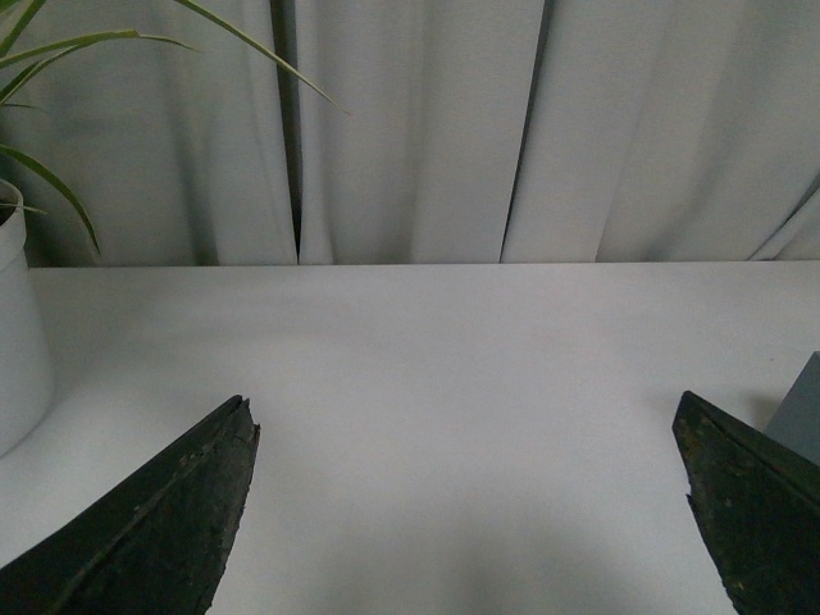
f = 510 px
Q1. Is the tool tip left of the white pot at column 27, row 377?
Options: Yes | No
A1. No

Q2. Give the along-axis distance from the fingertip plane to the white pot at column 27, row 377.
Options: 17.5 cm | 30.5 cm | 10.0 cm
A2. 17.5 cm

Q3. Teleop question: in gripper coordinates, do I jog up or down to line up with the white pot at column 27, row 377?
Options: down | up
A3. down

